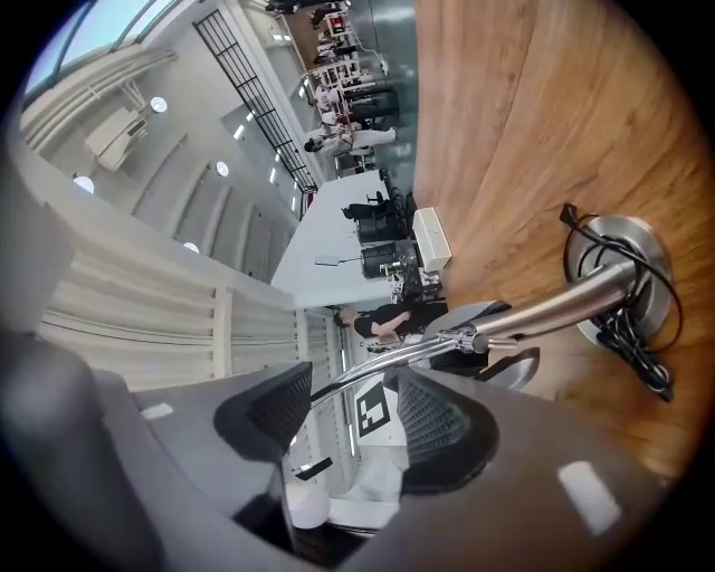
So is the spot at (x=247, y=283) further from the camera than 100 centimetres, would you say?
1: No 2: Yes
2
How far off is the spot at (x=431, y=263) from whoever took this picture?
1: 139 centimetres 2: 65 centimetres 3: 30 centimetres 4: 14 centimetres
2
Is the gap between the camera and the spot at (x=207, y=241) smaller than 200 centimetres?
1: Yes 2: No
2
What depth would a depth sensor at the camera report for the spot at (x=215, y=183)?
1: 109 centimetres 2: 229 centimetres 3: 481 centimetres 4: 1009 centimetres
3
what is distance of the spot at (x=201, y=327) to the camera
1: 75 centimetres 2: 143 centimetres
2
